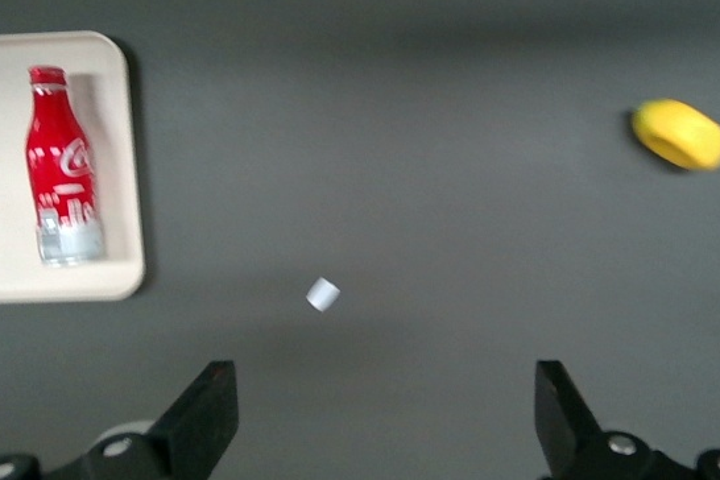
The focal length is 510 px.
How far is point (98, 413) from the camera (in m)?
0.53
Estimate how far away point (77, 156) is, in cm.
49.1
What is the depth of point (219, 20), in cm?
49.8
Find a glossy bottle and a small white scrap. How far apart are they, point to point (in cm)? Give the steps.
Glossy bottle: at (61, 168), depth ≈ 48.4 cm
Small white scrap: at (322, 294), depth ≈ 51.7 cm
Gap in the image plane ≈ 27.7 cm
Depth gap = 51.7 - 48.4 = 3.3 cm
Distance = √(gap in the image plane² + depth gap²) = √(27.7² + 3.3²) = 27.9 cm
